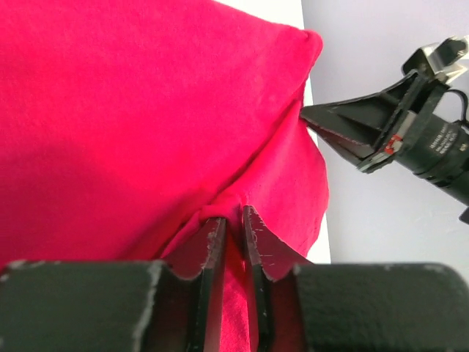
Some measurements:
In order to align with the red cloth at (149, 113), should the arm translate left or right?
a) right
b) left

b

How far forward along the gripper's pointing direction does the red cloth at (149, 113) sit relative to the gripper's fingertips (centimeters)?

0.6 centimeters

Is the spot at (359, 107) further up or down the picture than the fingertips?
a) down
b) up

b

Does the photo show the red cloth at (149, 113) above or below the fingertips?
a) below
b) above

b

